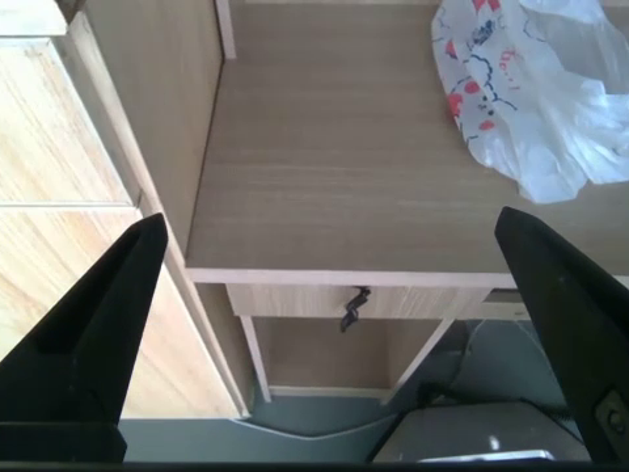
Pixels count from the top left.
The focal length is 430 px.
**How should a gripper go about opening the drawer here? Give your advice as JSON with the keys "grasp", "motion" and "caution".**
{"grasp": "close the fingers on the dark, twisted handle at the front of the drawer", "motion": "pull gently straight out, away from the desk", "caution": "keep the fingers clear of the desktop edge just above the drawer"}

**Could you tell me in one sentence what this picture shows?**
Seen from above between two black gripper fingers, a light wood-look desk holds a crumpled white plastic bag with red and blue printing, with a small drawer with a dark handle and an open compartment below the desktop and a pale wooden cabinet to the left.

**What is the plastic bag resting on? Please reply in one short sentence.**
The plastic bag is resting on the wooden desktop.

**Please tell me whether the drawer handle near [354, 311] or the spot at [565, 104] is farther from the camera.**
drawer handle near [354, 311]

